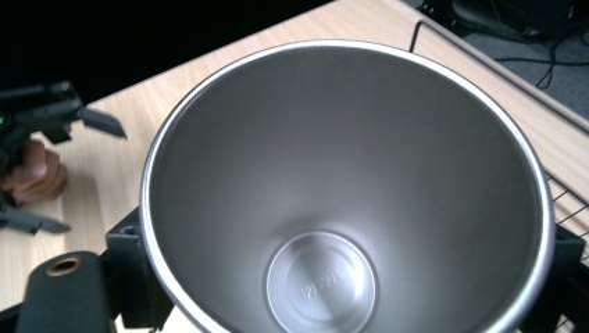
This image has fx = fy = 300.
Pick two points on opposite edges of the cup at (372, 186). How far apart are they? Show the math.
Real size ~ 7.1 cm
Edge pixels: (142, 186), (546, 186)
Size in pixels = 546 - 142 = 404 px
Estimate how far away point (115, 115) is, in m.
0.394
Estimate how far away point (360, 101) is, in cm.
8.1
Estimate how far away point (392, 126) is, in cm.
8.1
